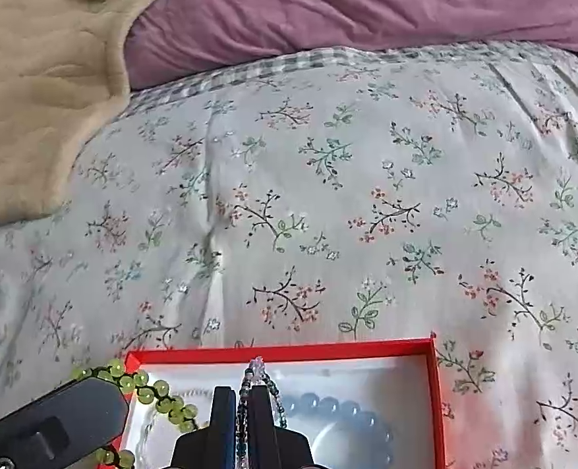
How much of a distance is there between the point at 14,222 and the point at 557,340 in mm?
575

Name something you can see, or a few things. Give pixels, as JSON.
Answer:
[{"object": "thin teal-and-clear bead chain", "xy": [261, 379]}, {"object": "pale blue bead bracelet", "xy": [346, 425]}]

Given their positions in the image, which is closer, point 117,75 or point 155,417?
point 155,417

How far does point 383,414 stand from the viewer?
18.9 centimetres

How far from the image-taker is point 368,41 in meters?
0.513

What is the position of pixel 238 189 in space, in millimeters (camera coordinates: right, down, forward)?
(-44, -40, 359)

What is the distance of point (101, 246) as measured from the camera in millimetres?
387

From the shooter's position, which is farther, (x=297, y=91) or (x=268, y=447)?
(x=297, y=91)

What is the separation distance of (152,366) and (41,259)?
0.267m

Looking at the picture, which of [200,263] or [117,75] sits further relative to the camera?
[117,75]

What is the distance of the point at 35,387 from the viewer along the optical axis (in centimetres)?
27.8

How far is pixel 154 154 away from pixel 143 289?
16.1 cm

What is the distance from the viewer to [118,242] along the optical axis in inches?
15.00

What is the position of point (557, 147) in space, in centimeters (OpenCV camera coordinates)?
(25.0, -8.9, 31.3)

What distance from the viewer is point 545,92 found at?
0.356 meters

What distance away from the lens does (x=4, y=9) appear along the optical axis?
1.867 feet

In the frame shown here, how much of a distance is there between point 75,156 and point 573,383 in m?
0.544

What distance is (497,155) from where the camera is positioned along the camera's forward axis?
1.073 feet
